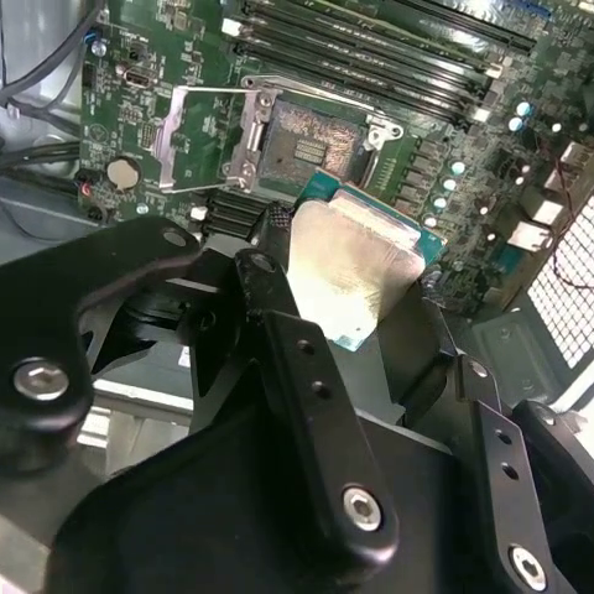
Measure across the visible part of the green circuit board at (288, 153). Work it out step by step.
Physical size ≈ 30.1 cm
Edge pixels: (81, 150), (553, 157)
Size in the image = √((553 - 81)² + (157 - 150)²) = 472 px
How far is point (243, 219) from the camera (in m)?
0.339
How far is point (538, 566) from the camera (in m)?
0.067
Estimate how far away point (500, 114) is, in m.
0.296
